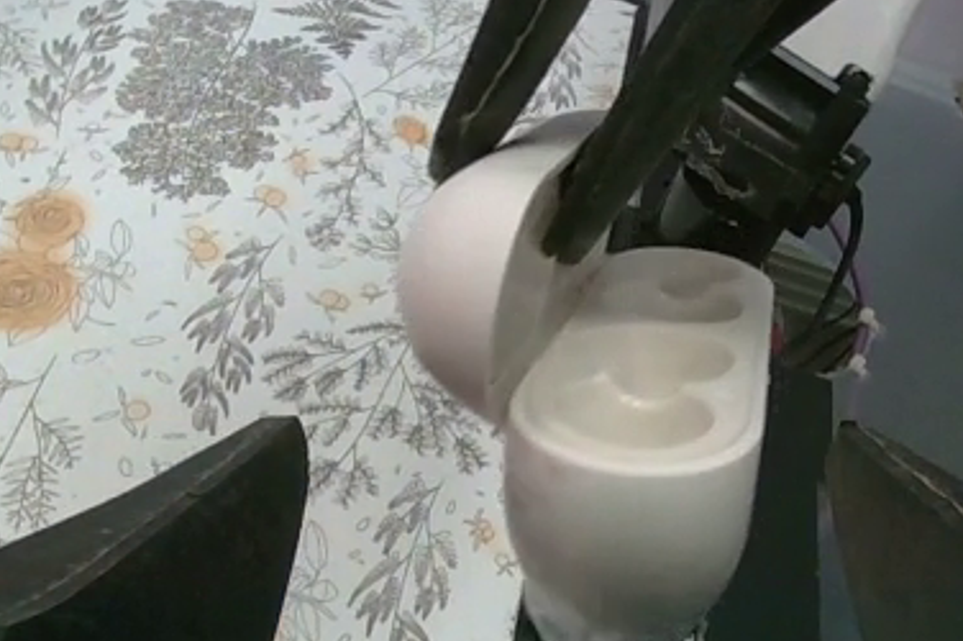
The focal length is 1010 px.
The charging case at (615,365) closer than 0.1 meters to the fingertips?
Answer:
yes
